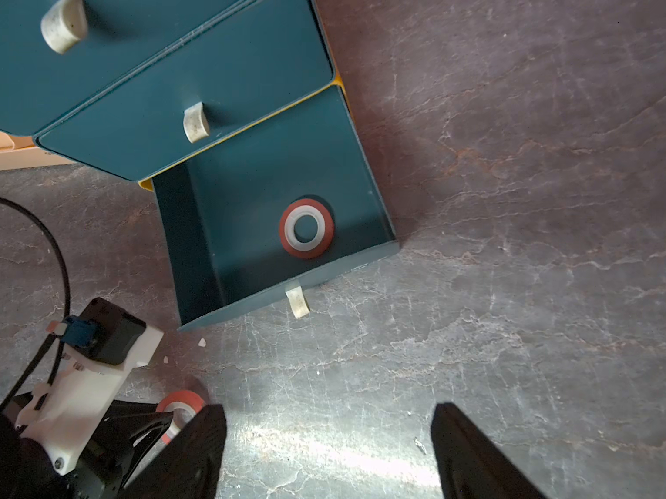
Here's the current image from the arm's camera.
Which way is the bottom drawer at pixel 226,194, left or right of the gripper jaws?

Left.

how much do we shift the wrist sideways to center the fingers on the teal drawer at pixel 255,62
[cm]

4.3cm left.

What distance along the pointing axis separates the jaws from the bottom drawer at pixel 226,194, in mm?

241mm.

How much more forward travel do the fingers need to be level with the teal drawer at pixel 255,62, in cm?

14.2cm.

